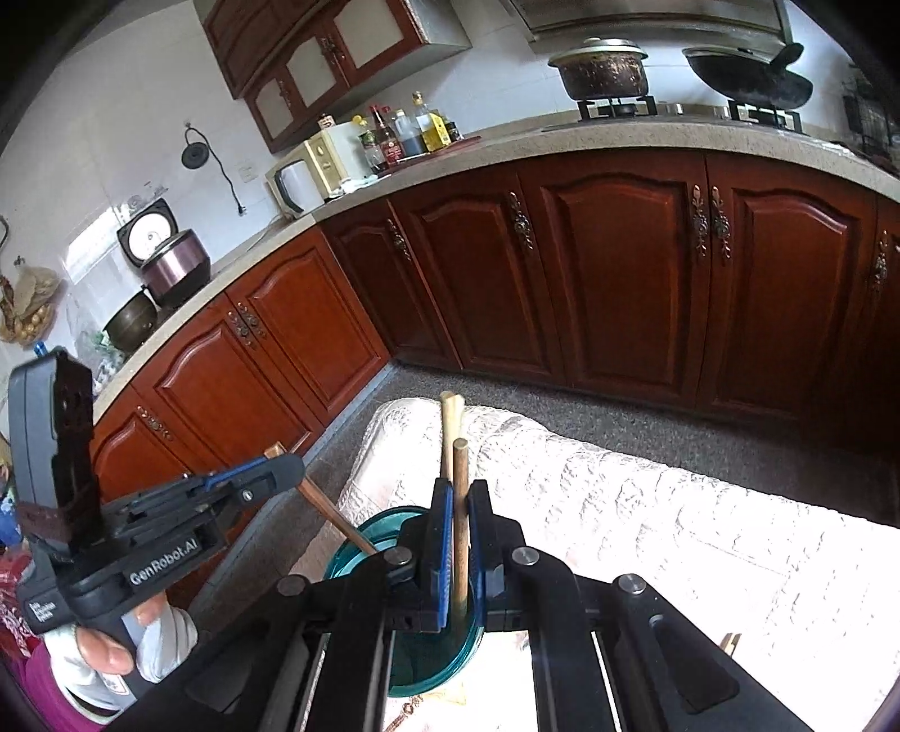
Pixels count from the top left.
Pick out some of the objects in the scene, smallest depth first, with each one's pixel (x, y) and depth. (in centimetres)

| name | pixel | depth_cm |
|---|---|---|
| teal plastic bucket | [422, 663] | 16.7 |
| glass sauce bottle | [391, 149] | 101.0 |
| cream microwave oven | [334, 155] | 104.2 |

